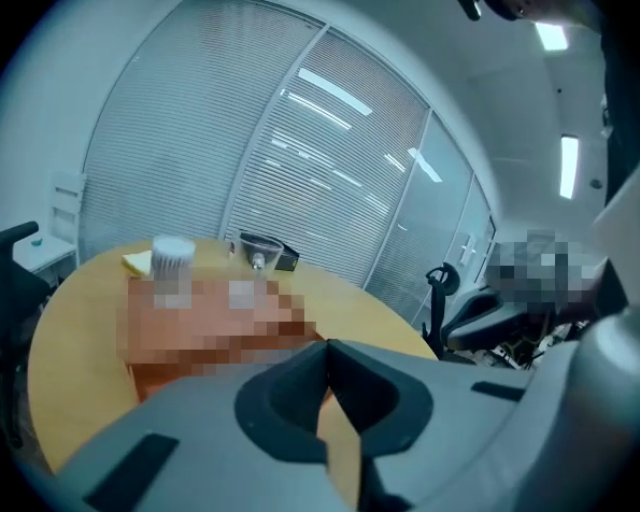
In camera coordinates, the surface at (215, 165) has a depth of 27.5in.
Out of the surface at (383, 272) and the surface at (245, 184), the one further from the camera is the surface at (383, 272).
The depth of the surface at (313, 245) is 40.8in.
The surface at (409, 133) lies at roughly 39.4in from the camera.
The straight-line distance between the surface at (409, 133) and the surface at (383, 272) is 46.2in.
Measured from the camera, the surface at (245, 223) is 33.6in away.
